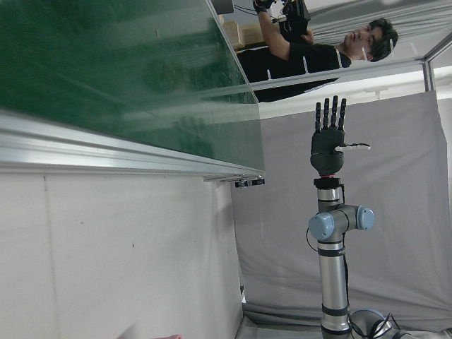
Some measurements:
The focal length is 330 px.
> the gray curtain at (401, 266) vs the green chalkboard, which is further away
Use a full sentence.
Looking at the gray curtain at (401, 266) and the green chalkboard, the one further back is the gray curtain.
